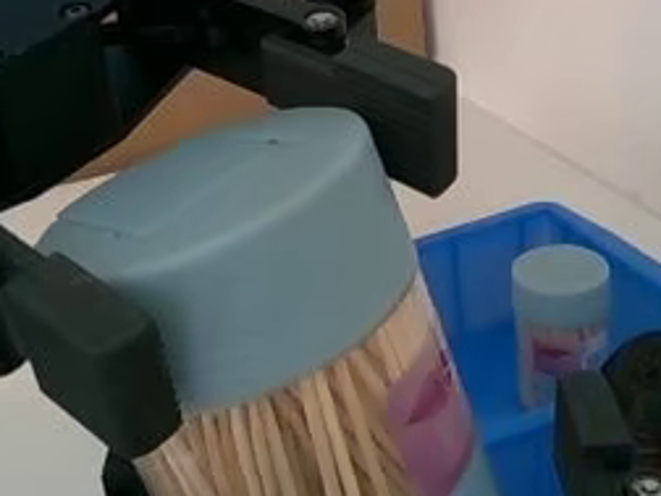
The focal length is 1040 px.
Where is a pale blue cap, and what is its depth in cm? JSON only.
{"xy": [260, 240], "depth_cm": 12.0}
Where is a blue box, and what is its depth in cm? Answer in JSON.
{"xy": [465, 261], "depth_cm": 60.3}
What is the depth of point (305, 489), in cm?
12.5
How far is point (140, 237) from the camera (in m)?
0.126
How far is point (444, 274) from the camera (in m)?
0.600
